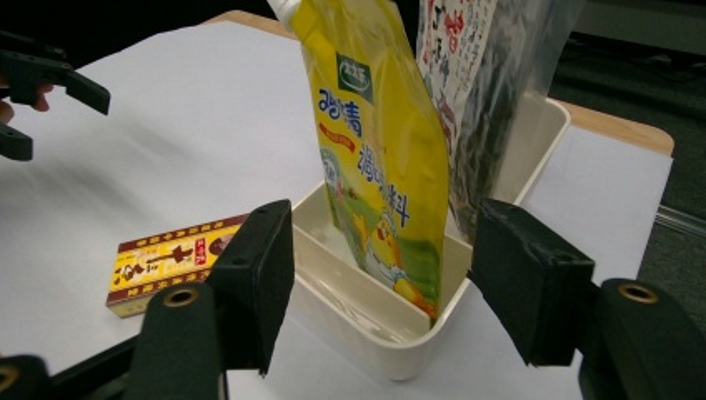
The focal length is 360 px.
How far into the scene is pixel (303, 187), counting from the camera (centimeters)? 36.9 cm
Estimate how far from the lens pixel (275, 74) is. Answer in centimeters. 53.0 cm
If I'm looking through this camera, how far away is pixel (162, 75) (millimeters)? 547 mm
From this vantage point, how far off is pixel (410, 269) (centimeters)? 19.0 cm
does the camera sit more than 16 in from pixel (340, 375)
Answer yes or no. No
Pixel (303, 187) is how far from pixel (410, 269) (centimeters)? 20.2 cm
